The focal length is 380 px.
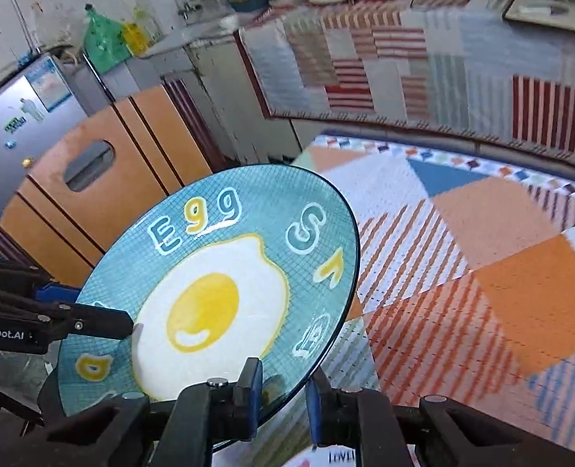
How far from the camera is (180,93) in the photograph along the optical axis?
604mm

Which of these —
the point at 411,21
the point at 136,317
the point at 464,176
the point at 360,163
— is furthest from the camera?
the point at 411,21

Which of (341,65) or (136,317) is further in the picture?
(341,65)

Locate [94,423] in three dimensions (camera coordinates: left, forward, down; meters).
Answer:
(0.044, 0.071, 0.042)

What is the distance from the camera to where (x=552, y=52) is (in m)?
0.790

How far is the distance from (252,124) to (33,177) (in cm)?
144.1

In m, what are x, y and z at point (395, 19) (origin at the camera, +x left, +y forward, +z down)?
(-0.334, 1.045, -0.681)

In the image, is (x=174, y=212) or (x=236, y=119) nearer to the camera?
(x=174, y=212)

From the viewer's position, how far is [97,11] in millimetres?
1864

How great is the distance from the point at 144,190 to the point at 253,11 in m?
1.353

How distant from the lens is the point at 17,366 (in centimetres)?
124.1

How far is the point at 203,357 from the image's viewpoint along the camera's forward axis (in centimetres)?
17.9

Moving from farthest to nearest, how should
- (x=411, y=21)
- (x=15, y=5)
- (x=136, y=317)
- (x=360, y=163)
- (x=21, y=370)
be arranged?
(x=15, y=5), (x=21, y=370), (x=411, y=21), (x=360, y=163), (x=136, y=317)

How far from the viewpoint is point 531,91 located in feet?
3.025

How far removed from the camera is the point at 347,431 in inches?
3.46

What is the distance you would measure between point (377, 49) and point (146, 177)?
928 mm

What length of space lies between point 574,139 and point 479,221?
888 mm

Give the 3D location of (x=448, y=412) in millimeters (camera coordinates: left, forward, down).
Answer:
(-38, 78, 41)

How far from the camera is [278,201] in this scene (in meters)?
0.218

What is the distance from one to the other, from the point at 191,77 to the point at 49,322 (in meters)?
1.923

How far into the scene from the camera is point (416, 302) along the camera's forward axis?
1.172 ft

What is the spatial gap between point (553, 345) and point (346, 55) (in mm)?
1225

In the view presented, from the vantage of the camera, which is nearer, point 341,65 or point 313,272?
point 313,272
